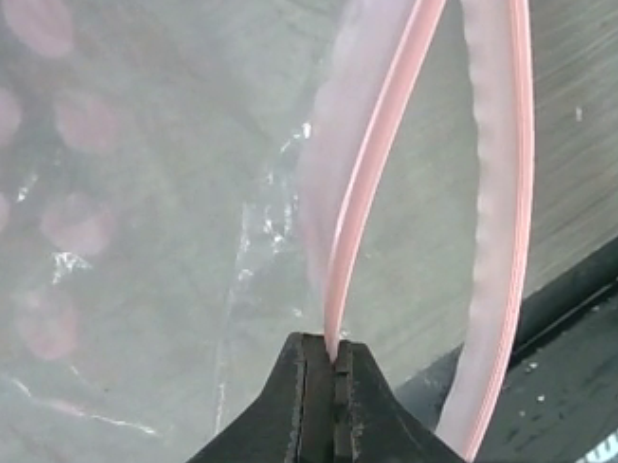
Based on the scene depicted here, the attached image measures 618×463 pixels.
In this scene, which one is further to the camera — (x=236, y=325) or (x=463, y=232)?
(x=463, y=232)

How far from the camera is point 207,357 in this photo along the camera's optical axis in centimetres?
40.5

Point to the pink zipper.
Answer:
(522, 158)

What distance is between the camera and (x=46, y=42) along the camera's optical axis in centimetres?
33.9

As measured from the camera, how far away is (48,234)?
35.6 centimetres

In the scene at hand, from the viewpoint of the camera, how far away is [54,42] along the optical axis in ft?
1.115

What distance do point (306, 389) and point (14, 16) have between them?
0.281 m

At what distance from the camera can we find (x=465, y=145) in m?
0.438

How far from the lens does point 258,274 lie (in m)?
0.406

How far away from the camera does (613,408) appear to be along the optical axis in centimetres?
53.6

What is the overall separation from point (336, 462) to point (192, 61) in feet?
1.002

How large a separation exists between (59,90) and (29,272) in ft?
0.282

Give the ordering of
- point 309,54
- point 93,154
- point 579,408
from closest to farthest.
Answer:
point 93,154, point 309,54, point 579,408

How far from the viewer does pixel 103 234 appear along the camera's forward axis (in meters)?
0.367

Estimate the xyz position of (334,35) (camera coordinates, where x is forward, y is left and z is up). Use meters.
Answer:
(0.386, -0.013, 0.101)

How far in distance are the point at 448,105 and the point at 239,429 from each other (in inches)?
14.16

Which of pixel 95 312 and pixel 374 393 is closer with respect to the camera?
pixel 374 393

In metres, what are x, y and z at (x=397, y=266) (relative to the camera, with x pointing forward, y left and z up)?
(0.440, -0.052, -0.021)
